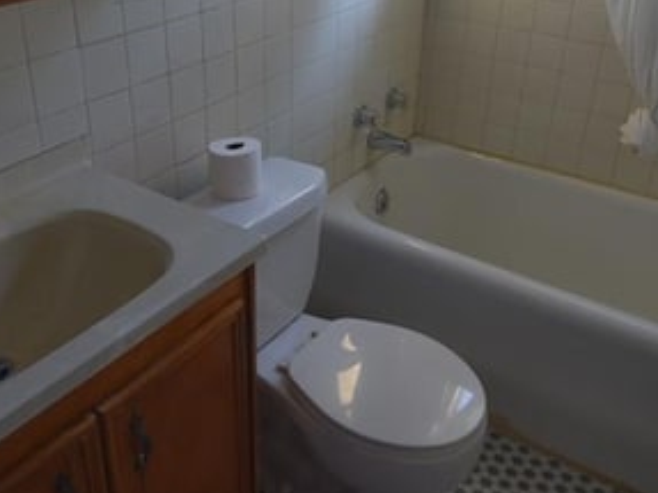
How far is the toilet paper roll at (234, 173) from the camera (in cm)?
146.0
